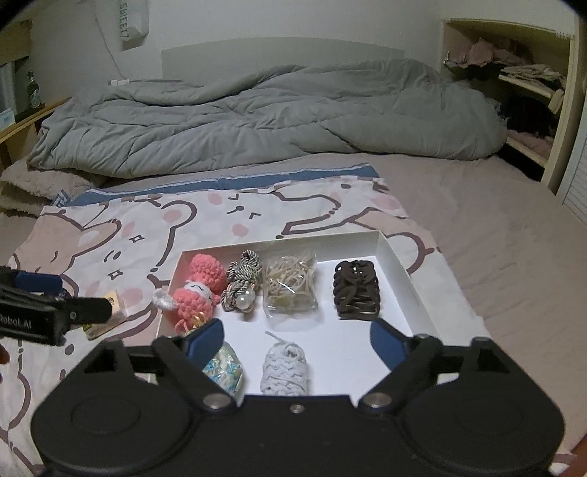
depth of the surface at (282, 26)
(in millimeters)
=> approximately 909 millimeters
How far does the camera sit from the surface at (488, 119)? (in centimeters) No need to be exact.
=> approximately 77 centimeters
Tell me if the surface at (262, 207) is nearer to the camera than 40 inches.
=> yep
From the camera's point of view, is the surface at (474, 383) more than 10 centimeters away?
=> nope
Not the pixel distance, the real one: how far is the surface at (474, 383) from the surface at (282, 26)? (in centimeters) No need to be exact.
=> approximately 137 centimeters
